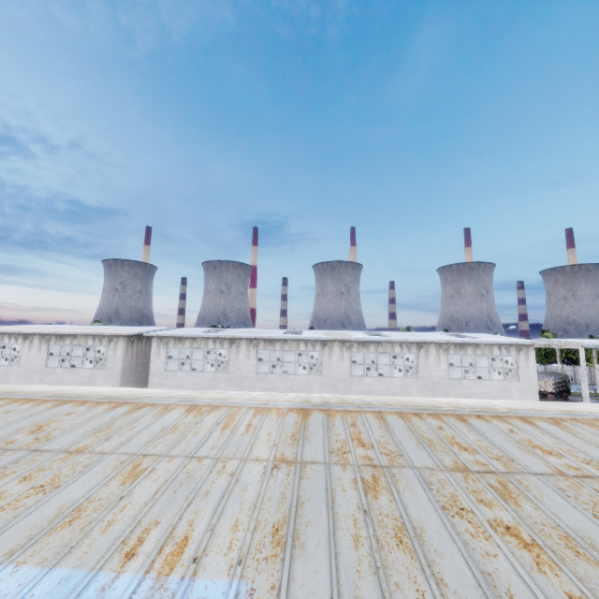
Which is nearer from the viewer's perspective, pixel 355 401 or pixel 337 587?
pixel 337 587

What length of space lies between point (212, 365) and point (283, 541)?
131ft

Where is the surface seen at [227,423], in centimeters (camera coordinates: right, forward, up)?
(-191, 797, -330)

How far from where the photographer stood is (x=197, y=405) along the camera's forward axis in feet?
30.6

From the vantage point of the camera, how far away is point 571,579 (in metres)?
3.53

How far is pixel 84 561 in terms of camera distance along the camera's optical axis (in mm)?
3684

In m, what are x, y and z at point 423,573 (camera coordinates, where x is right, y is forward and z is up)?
(1.49, 3.59, -3.28)

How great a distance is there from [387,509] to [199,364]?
35336 mm

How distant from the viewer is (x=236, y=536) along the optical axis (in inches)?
162

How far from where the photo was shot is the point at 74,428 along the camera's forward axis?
7.53 m

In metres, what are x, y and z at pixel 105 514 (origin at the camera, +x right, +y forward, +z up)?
(-2.92, 4.50, -3.23)

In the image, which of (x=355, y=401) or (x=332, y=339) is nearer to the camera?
(x=355, y=401)

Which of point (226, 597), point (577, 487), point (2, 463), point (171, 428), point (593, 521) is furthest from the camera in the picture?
point (171, 428)

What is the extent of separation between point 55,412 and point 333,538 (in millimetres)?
8704

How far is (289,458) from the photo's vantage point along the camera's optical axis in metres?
6.22

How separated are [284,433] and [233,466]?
178 centimetres

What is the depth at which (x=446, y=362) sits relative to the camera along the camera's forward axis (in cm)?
2484

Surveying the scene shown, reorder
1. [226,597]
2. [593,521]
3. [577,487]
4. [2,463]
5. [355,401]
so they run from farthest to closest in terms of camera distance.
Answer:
[355,401] → [2,463] → [577,487] → [593,521] → [226,597]

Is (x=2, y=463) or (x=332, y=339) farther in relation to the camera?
(x=332, y=339)

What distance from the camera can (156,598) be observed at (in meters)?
3.23

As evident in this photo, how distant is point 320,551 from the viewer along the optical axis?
3877mm

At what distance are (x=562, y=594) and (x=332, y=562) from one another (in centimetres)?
256

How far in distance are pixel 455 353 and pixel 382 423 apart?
785 inches
